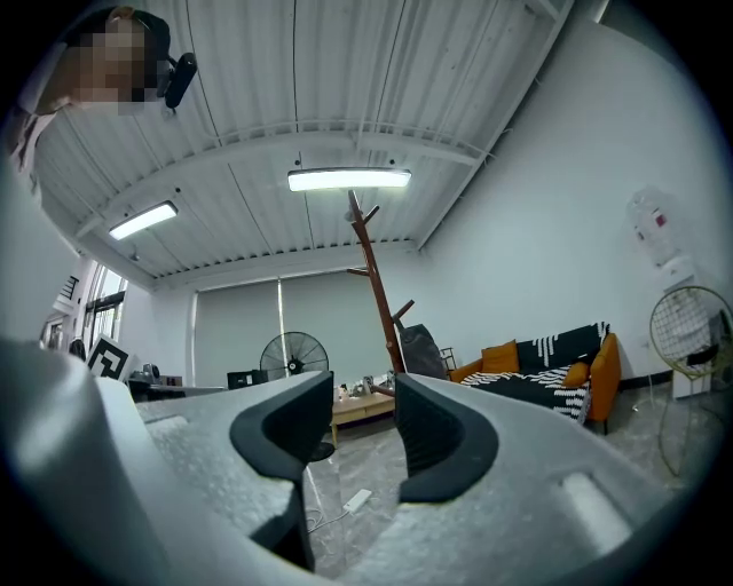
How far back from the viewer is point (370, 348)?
8.865 ft

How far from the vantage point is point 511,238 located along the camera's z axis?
1535 millimetres

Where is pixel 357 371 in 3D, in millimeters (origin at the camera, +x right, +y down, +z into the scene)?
(-108, 1266, 2537)

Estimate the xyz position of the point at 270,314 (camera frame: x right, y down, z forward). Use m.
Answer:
(-1.556, 0.402, 2.649)

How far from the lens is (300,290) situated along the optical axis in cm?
287.7

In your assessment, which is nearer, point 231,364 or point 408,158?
point 408,158

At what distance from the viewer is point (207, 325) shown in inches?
93.59

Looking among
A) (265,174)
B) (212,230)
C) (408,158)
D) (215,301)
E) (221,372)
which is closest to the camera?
(265,174)

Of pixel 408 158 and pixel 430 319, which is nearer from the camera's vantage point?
pixel 408 158

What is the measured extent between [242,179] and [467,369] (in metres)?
3.44

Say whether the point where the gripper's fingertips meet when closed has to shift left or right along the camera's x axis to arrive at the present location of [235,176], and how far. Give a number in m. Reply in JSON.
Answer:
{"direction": "left", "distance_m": 1.324}

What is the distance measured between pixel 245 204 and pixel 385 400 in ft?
9.35

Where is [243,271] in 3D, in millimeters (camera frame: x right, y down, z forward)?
(-2088, -312, 2616)

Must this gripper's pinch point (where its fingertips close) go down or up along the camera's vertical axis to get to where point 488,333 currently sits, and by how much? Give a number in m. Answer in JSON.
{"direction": "down", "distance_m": 0.539}

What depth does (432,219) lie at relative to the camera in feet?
8.47

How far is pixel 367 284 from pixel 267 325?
1.84 meters

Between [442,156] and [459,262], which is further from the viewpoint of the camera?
[459,262]

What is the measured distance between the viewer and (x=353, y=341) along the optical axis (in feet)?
8.86

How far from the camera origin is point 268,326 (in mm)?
2571

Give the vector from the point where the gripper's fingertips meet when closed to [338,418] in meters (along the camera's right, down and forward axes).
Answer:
(-0.295, 1.419, 1.598)

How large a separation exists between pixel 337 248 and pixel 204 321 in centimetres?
273.7

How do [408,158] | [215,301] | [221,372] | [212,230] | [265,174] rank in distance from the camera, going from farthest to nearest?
[215,301]
[221,372]
[212,230]
[408,158]
[265,174]

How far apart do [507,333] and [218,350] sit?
4.22 m

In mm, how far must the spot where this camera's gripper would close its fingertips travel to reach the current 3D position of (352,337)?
2722

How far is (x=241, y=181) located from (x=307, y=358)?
205.4cm

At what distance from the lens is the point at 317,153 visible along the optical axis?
4.630ft

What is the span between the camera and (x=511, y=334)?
166.9cm
